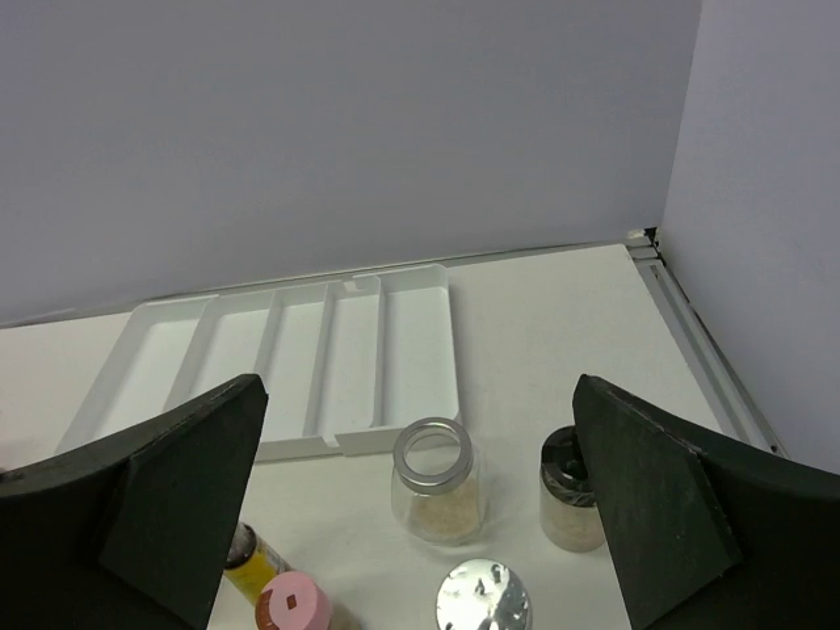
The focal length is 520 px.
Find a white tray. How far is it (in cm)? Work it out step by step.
Pixel: (355, 357)
Endpoints: (84, 401), (453, 352)
Apparent size = sqrt((453 - 84)^2 + (401 - 352)^2) = 372 px
Physical size: about 47.6 cm
Distance from the camera = focal length * physical size / apparent size = 520 * 47.6 / 372 = 66.5 cm
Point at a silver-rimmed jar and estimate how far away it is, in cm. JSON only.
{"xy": [439, 502], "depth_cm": 43.2}
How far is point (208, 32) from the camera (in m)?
0.587
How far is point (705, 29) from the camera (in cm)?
58.7
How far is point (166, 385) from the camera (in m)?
0.693
